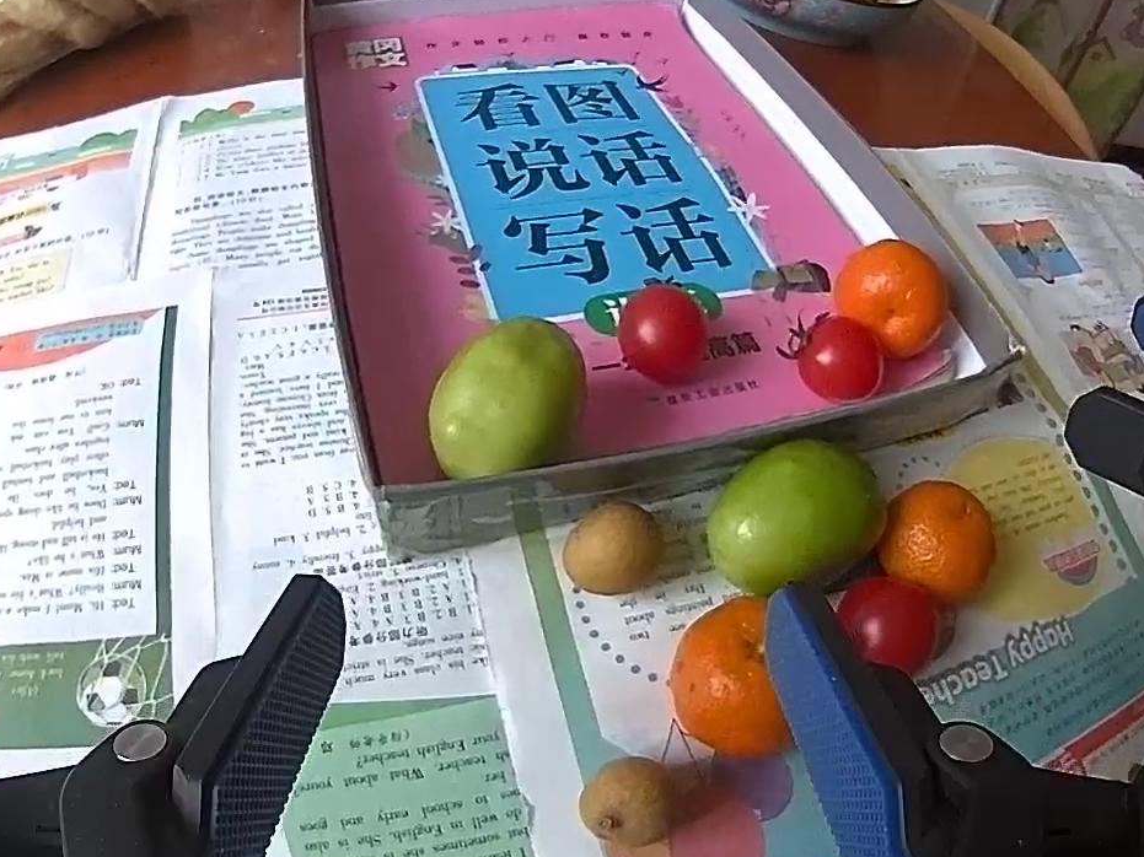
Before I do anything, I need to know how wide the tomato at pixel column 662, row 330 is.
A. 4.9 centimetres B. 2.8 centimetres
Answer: B
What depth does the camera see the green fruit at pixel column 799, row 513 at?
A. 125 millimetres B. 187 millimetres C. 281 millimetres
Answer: B
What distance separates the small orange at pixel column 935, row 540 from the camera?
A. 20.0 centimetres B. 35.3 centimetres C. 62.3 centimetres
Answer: A
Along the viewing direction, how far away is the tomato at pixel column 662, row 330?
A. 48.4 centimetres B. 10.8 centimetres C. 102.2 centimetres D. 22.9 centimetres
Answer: D
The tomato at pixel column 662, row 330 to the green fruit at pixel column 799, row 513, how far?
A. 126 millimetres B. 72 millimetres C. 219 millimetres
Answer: B
